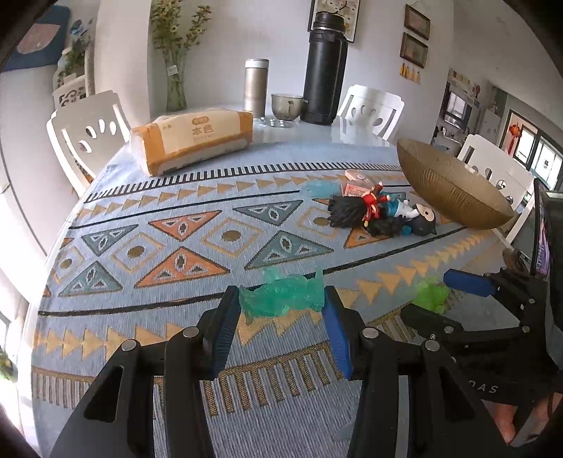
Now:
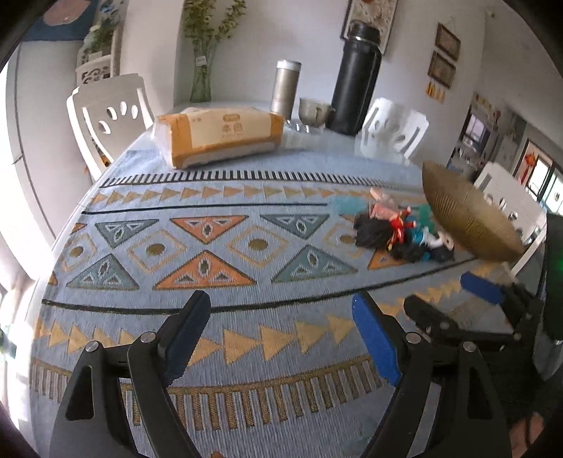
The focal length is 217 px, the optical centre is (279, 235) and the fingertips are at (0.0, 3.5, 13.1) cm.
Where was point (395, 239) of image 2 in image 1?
[370, 215]
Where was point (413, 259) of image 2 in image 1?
[392, 233]
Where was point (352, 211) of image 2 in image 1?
[325, 194]
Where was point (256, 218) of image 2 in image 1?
[229, 212]
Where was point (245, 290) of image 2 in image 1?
[219, 279]
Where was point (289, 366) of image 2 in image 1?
[265, 350]
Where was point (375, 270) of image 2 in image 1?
[352, 248]
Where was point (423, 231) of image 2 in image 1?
[398, 203]
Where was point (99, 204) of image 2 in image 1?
[84, 218]
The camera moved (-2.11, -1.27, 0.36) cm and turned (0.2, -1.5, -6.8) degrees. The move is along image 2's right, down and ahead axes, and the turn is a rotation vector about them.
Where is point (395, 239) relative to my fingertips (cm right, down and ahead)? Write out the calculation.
Match in image 1: (370, 215)
Lens distortion: too large to triangulate
Estimated depth ≈ 21.4 cm
Right of the camera ≈ 12.8 cm
Down from the camera ≈ 0.5 cm
From the fingertips = (right, down, depth) - fingertips = (12.8, 0.5, 21.4) - (0.0, 3.5, 13.1) = (12.8, -3.0, 8.3) cm
If I closed now, would that point be between the fingertips? no
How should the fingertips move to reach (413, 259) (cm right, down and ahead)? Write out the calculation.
Match in image 1: (392, 233)
Lens distortion: too large to triangulate
Estimated depth ≈ 21.1 cm
Right of the camera ≈ 15.3 cm
Down from the camera ≈ 2.7 cm
From the fingertips = (right, down, depth) - fingertips = (15.3, 2.7, 21.1) - (0.0, 3.5, 13.1) = (15.3, -0.8, 8.0) cm
If I closed now, would that point be between the fingertips? no
